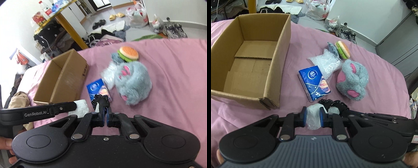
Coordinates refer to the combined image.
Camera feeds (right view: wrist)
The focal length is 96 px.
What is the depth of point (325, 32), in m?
0.300
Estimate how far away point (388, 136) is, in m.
0.047
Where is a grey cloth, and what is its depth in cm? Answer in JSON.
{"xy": [332, 47], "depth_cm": 23.7}
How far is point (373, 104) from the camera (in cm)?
24.3
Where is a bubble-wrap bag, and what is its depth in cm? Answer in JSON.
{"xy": [326, 63], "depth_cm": 22.7}
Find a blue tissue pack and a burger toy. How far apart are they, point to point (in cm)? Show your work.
Blue tissue pack: pixel (314, 82), depth ≈ 19.4 cm
Burger toy: pixel (342, 49), depth ≈ 24.3 cm
Gap in the image plane ≈ 12.2 cm
Depth gap = 24.3 - 19.4 = 4.9 cm
Distance = sqrt(gap in the image plane^2 + depth gap^2) = sqrt(12.2^2 + 4.9^2) = 13.1 cm
